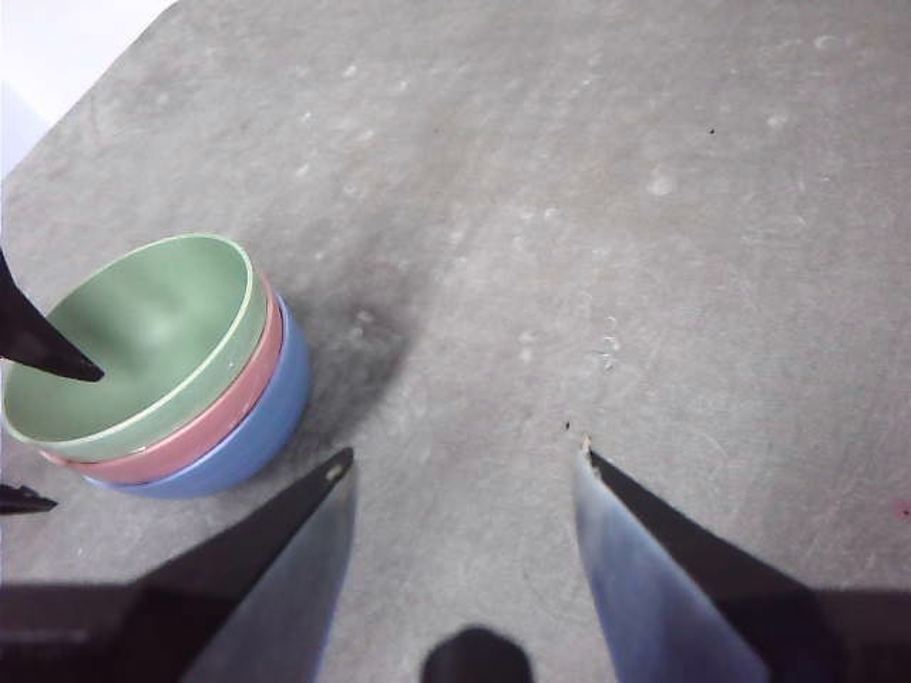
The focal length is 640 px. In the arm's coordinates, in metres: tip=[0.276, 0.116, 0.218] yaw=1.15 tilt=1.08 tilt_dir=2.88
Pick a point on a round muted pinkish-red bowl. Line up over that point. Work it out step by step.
Round muted pinkish-red bowl: pixel (201, 434)
Where the gripper would land: (589, 677)
Offset right in the picture ≈ -0.169 m
Offset up in the picture ≈ 0.101 m
Picture right, in the arm's axes = (cos(yaw), sin(yaw)) = (cos(1.15), sin(1.15)) = (0.408, 0.913)
Picture up, in the arm's axes = (-sin(yaw), cos(yaw)) = (-0.913, 0.408)
Move = offset right · picture right + offset up · picture up = -0.169 · (0.408, 0.913) + 0.101 · (-0.913, 0.408) = (-0.161, -0.113) m
New position = tip + move = (0.276, 0.116) + (-0.161, -0.113) = (0.115, 0.003) m
Distance to move = √((-0.161)² + (-0.113)²) = 0.197 m
Lined up to begin with (within 0.02 m)? 0.197 ≥ 0.02, so no
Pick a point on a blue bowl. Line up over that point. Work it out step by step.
Blue bowl: pixel (242, 454)
Where the gripper would land: (589, 677)
Offset right in the picture ≈ -0.169 m
Offset up in the picture ≈ 0.107 m
Picture right, in the arm's axes = (cos(yaw), sin(yaw)) = (cos(1.15), sin(1.15)) = (0.408, 0.913)
Picture up, in the arm's axes = (-sin(yaw), cos(yaw)) = (-0.913, 0.408)
Move = offset right · picture right + offset up · picture up = -0.169 · (0.408, 0.913) + 0.107 · (-0.913, 0.408) = (-0.167, -0.111) m
New position = tip + move = (0.276, 0.116) + (-0.167, -0.111) = (0.109, 0.005) m
Distance to move = √((-0.167)² + (-0.111)²) = 0.201 m
Lined up to begin with (within 0.02 m)? 0.201 ≥ 0.02, so no
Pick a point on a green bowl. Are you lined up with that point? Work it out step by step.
Green bowl: pixel (168, 319)
Where the gripper would land: (589, 677)
Offset right in the picture ≈ -0.237 m
Offset up in the picture ≈ 0.206 m
Picture right, in the arm's axes = (cos(yaw), sin(yaw)) = (cos(1.15), sin(1.15)) = (0.408, 0.913)
Picture up, in the arm's axes = (-sin(yaw), cos(yaw)) = (-0.913, 0.408)
Move = offset right · picture right + offset up · picture up = -0.237 · (0.408, 0.913) + 0.206 · (-0.913, 0.408) = (-0.285, -0.132) m
New position = tip + move = (0.276, 0.116) + (-0.285, -0.132) = (-0.009, -0.016) m
Distance to move = √((-0.285)² + (-0.132)²) = 0.314 m
Lined up (within 0.02 m)? 0.314 ≥ 0.02, so no
